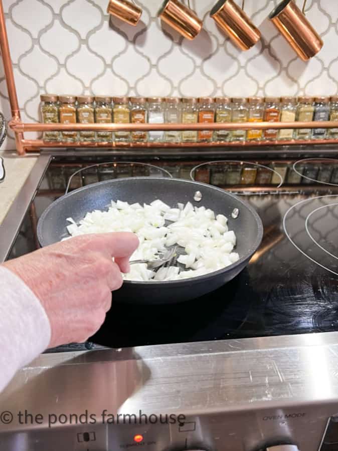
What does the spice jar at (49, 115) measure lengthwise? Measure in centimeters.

8.9 cm

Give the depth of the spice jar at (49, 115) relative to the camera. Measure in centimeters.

101.3 cm

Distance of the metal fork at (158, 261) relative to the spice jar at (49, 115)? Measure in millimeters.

475 mm

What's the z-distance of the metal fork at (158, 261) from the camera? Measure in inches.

26.8 in

